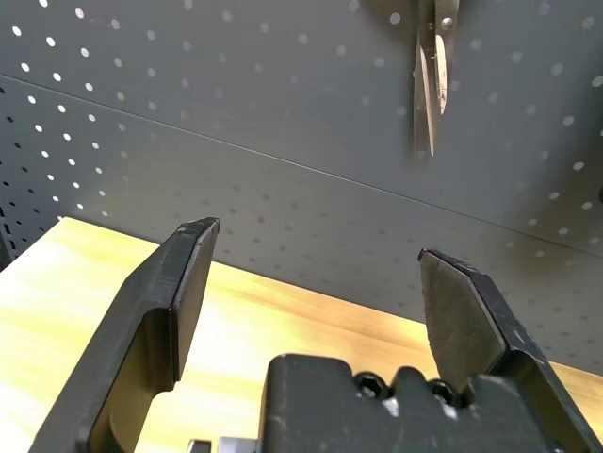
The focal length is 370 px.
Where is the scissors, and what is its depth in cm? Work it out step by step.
Location: (434, 89)
Endpoints: (414, 74), (449, 78)
Size in pixels = √((449 − 414)² + (78 − 74)²) = 35 px
Physical size ≈ 1.9 cm
Distance from the camera = focal length × physical size ÷ size in pixels = 370 × 1.9 ÷ 35 = 20.1 cm
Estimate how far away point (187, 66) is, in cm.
23.9
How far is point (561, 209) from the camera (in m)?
0.25
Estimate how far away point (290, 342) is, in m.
0.30
